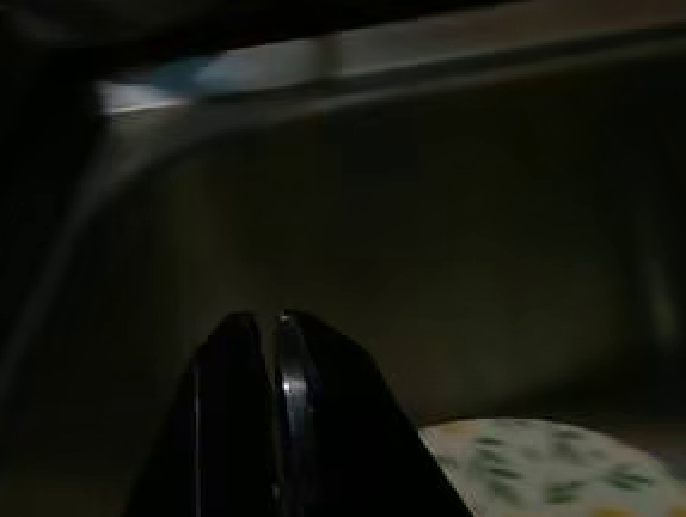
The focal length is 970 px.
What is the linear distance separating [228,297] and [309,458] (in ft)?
0.890

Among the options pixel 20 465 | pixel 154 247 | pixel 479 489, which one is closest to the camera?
pixel 20 465

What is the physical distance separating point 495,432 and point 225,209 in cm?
15.1

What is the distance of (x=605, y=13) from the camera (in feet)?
1.176

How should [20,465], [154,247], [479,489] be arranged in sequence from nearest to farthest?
1. [20,465]
2. [154,247]
3. [479,489]

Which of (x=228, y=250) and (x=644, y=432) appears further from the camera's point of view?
(x=644, y=432)

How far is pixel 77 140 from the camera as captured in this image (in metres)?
0.332

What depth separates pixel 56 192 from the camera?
11.85 inches

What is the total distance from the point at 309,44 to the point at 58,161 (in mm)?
106

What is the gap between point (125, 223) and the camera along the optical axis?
31.7cm

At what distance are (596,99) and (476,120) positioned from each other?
43 mm

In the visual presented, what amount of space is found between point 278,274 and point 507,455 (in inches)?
4.83

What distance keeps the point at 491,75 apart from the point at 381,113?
4.2 centimetres

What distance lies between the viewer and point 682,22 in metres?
0.356

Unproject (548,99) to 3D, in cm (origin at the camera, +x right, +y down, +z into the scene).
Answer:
(7.3, -5.8, 36.2)

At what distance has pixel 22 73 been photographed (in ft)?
1.136

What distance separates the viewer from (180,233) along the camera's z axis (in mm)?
331

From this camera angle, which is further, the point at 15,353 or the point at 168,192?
the point at 168,192

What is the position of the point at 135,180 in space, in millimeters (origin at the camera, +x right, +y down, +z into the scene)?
(-71, -27, 323)

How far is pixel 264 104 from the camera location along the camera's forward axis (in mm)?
353

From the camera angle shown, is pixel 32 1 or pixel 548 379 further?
pixel 548 379

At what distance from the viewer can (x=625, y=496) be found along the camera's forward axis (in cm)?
38.2

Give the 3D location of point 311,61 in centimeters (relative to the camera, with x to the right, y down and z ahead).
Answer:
(-1.2, -7.4, 35.9)
